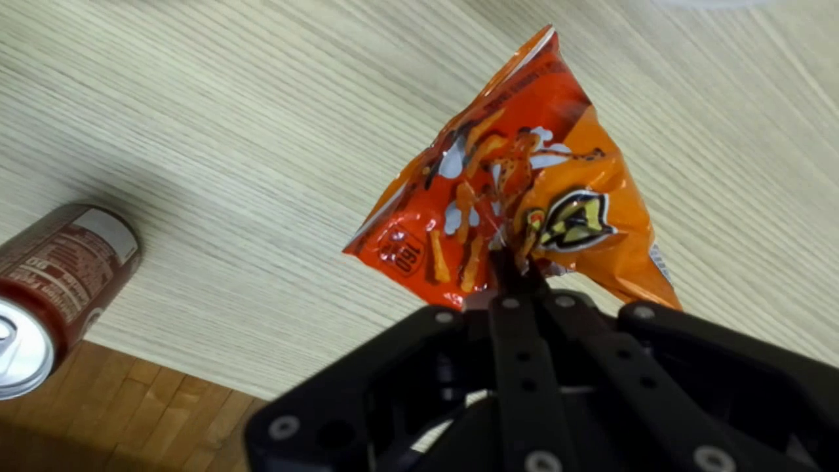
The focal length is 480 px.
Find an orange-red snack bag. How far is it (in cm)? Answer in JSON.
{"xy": [520, 184], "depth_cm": 14.6}
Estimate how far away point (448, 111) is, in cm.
29.8
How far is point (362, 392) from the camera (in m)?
0.092
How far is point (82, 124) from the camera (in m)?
0.268
